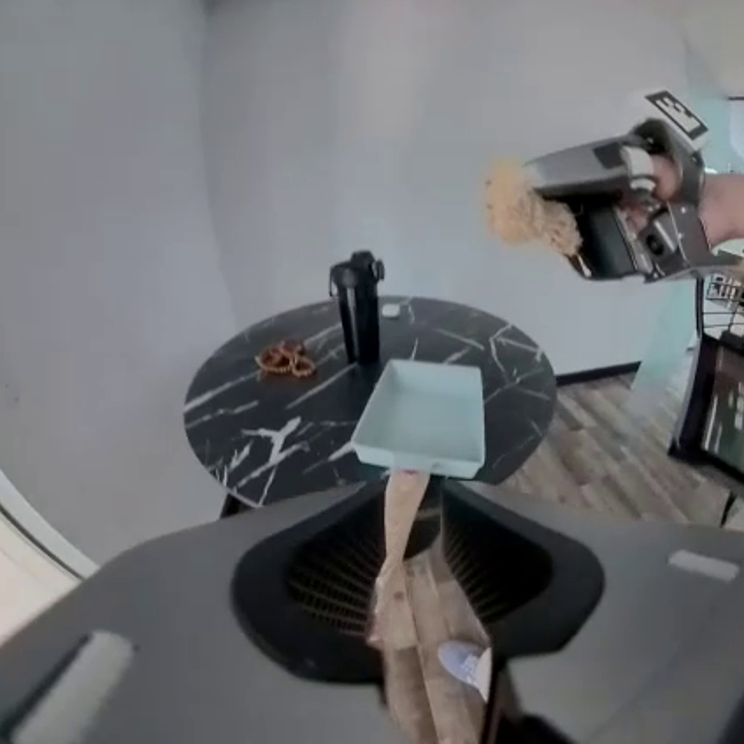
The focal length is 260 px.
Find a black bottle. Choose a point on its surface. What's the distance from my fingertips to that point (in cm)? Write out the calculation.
Where the fingertips would meet: pixel (429, 472), depth: about 11.0 cm
Black bottle: pixel (357, 307), depth: about 47.9 cm
Forward = object depth - fingertip depth = 47.9 - 11.0 = 36.9 cm
Right of the fingertips: about -10.9 cm
Down from the fingertips: about -13.5 cm
Total distance = sqrt(forward^2 + right^2 + down^2) = sqrt(36.9^2 + (-10.9)^2 + (-13.5)^2) = 40.8 cm
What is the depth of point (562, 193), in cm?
14.4
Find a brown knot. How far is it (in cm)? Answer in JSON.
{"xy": [285, 360], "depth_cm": 53.6}
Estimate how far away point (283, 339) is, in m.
0.642
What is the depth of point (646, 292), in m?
1.283
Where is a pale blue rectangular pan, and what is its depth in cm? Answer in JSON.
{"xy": [422, 418], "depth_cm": 39.1}
